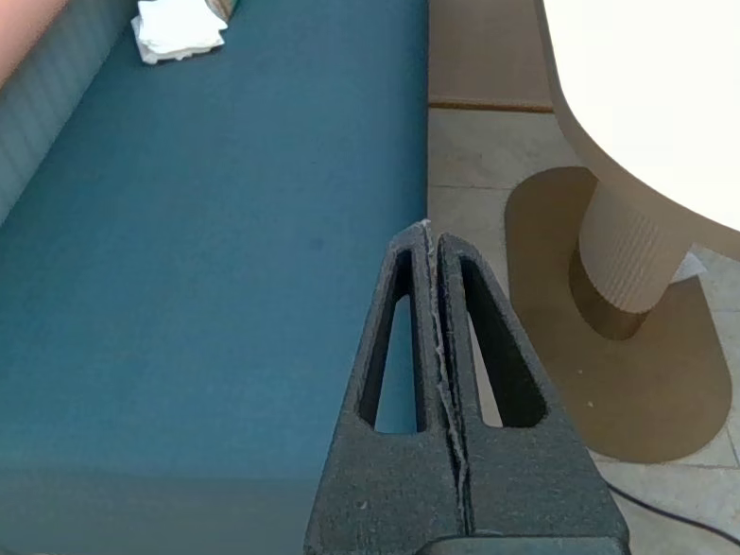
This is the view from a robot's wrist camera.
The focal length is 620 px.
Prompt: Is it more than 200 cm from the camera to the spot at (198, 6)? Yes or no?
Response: no

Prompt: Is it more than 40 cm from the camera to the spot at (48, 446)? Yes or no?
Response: yes

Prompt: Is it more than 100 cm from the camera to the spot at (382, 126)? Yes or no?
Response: no

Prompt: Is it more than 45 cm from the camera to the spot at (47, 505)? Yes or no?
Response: yes

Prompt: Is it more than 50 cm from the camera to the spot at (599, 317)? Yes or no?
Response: yes

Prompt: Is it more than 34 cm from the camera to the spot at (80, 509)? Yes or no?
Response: yes

